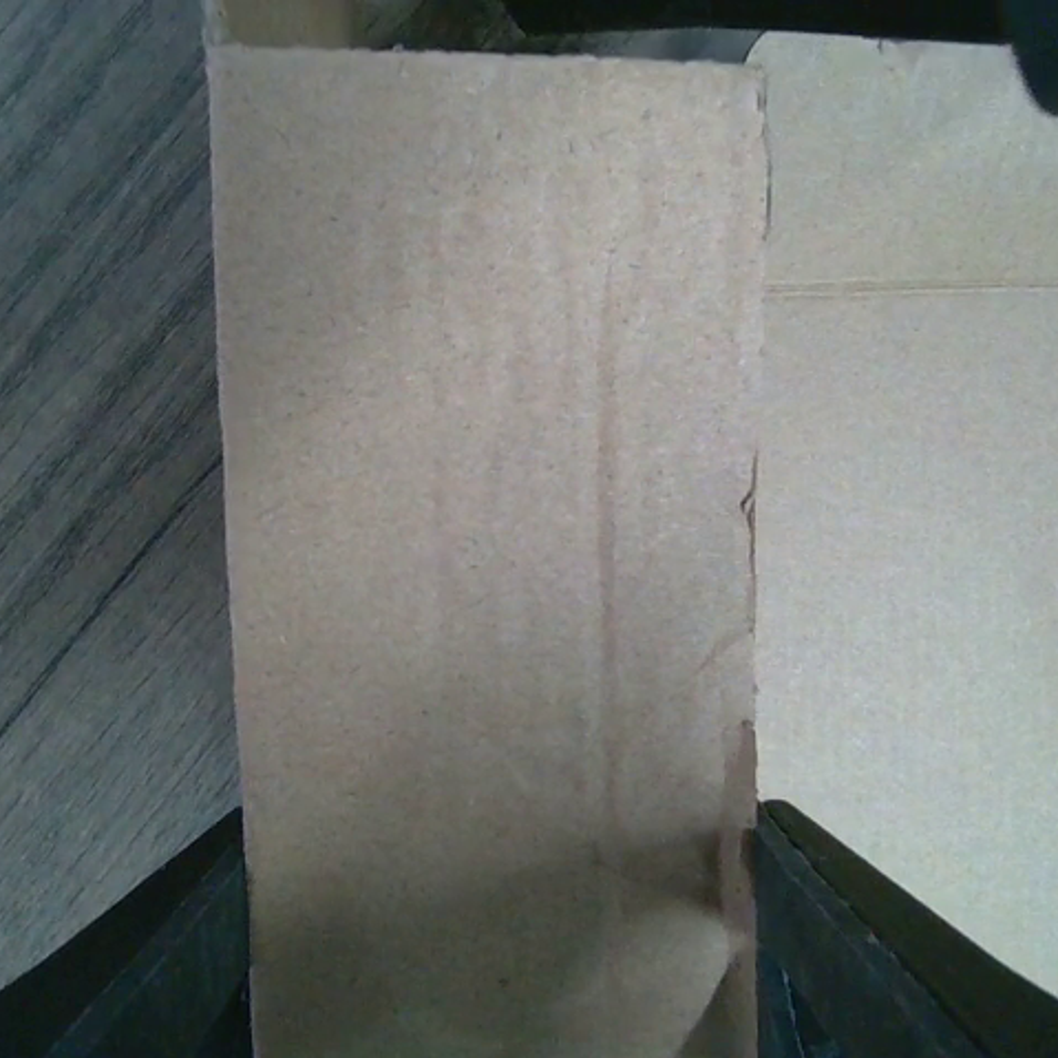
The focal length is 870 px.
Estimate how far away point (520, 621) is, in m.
0.075
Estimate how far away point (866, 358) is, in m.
0.168
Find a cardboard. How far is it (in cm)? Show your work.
Position in the image: (491, 263)
Endpoints: (230, 550), (749, 554)
Size in the image = √((749 - 230)² + (554 - 550)²) = 519 px
Actual size ≈ 4.5 cm
Depth = focal length · actual size / size in the image = 870 · 4.5 / 519 = 7.5 cm
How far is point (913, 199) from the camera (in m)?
0.160
